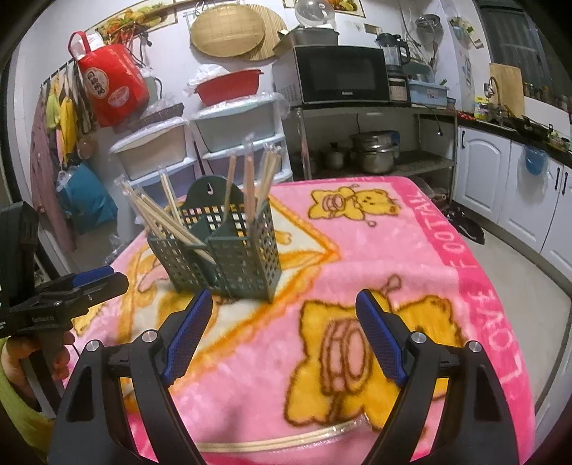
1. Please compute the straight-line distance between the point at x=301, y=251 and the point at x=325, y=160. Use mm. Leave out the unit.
895
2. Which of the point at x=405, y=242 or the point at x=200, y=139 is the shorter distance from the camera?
point at x=405, y=242
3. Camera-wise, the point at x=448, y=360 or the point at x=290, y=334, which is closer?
point at x=448, y=360
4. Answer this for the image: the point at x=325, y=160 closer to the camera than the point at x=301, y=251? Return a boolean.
False
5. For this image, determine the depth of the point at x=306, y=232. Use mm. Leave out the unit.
421
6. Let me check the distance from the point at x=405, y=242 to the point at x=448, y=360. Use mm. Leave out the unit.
320
